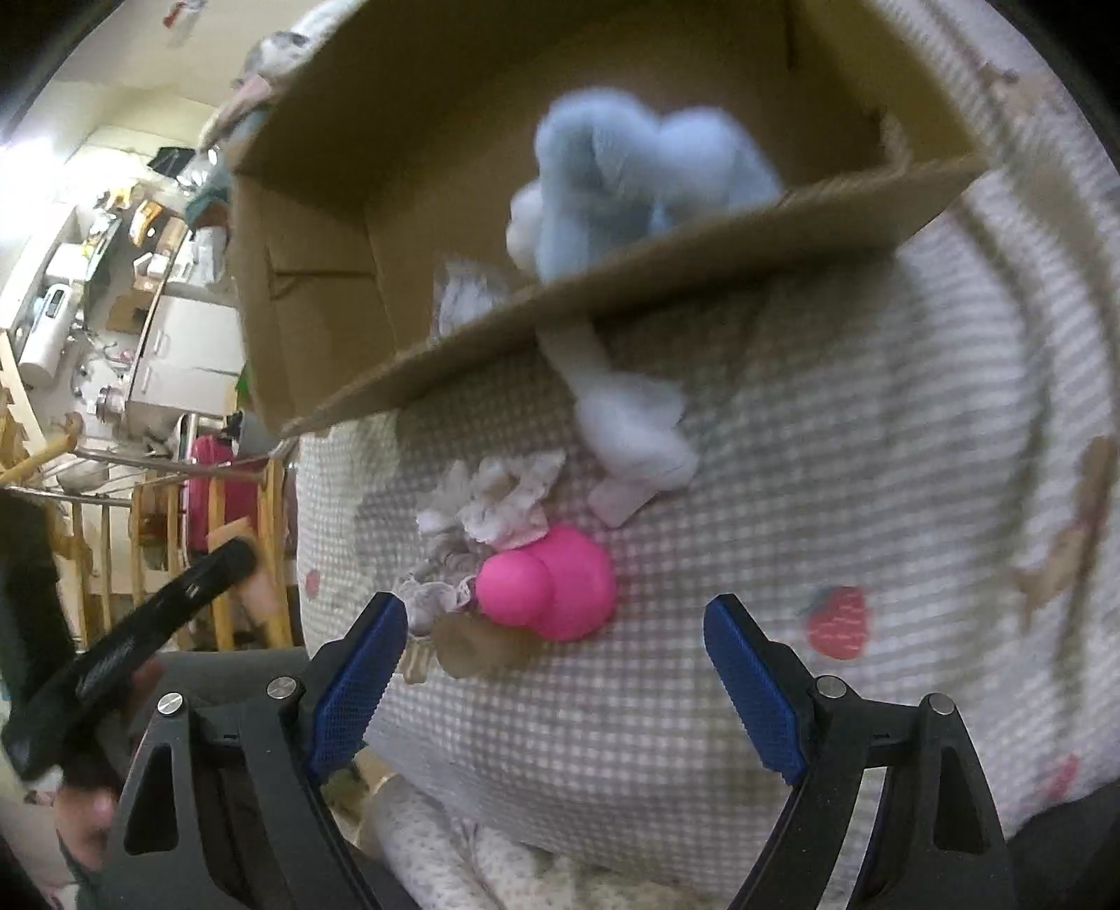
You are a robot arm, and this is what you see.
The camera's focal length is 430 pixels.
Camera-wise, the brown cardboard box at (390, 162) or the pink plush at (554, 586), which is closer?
the pink plush

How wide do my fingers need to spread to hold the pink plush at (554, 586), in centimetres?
approx. 4cm

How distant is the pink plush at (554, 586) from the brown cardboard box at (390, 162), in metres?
approx. 0.28m

